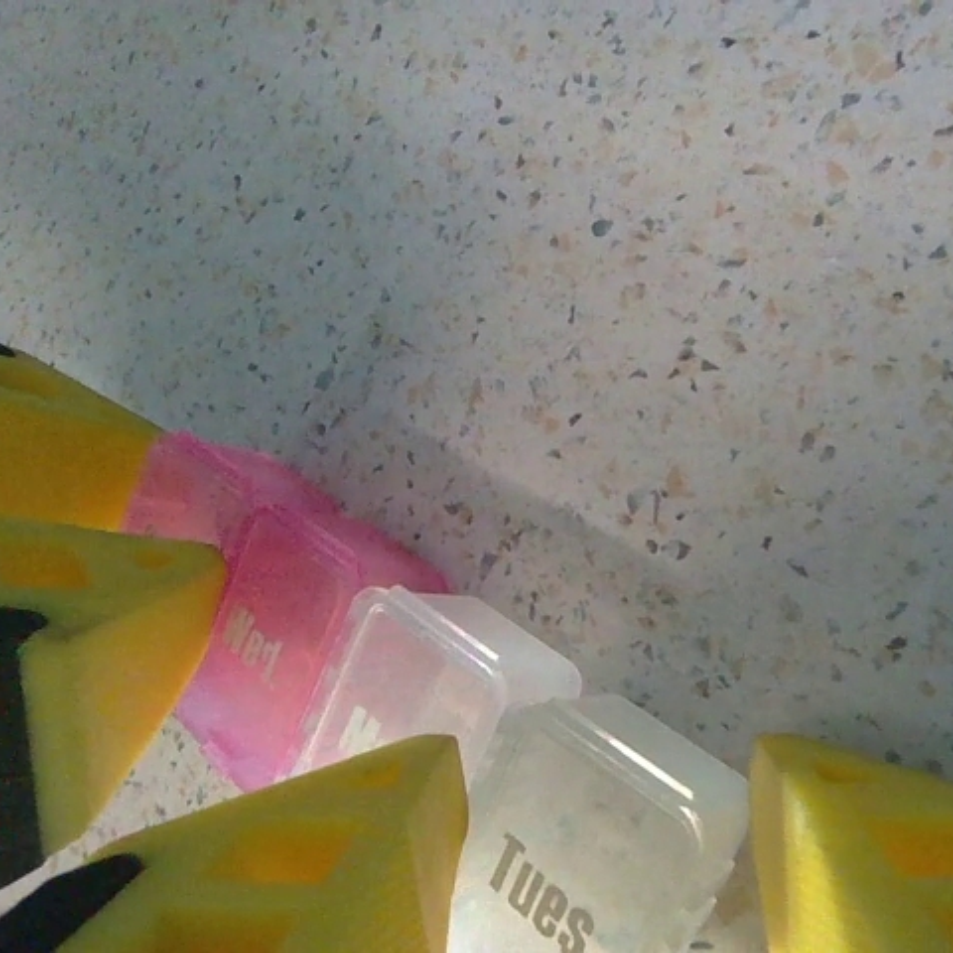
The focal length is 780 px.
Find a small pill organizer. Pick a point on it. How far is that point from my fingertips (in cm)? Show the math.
Where the fingertips would meet: at (604, 773), depth ≈ 9.3 cm
Small pill organizer: at (610, 824), depth ≈ 8.9 cm
Forward = object depth − fingertip depth = 8.9 − 9.3 = -0.4 cm
Right of the fingertips ≈ 0.1 cm
Down from the fingertips ≈ 0.5 cm
Total distance = √(forward² + right² + down²) = √((-0.4)² + 0.1² + 0.5²) = 0.6 cm
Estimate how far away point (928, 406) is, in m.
0.10
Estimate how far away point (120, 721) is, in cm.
9.8
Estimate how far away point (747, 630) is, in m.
0.10
